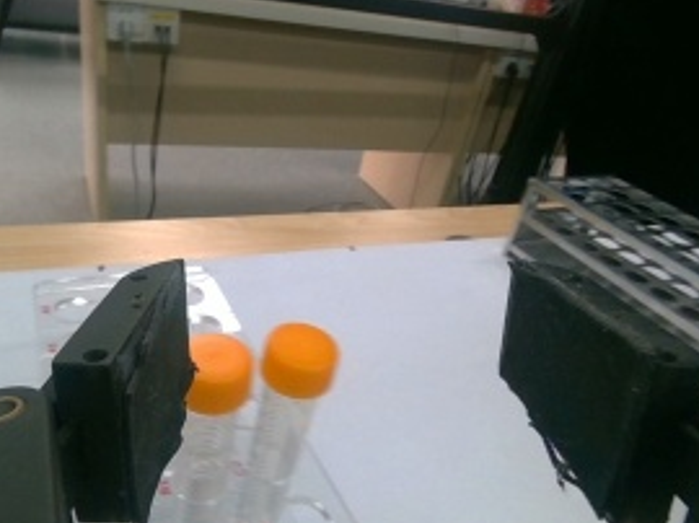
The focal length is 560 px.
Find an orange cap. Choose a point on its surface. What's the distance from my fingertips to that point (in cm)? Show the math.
Where the fingertips would meet: at (339, 302), depth ≈ 11.2 cm
Orange cap: at (304, 350), depth ≈ 15.4 cm
Forward = object depth - fingertip depth = 15.4 - 11.2 = 4.2 cm
Right of the fingertips ≈ -0.6 cm
Down from the fingertips ≈ 1.4 cm
Total distance = √(forward² + right² + down²) = √(4.2² + (-0.6)² + 1.4²) = 4.5 cm
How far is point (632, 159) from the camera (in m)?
1.274
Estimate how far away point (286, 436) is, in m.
0.166
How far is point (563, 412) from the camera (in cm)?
8.9
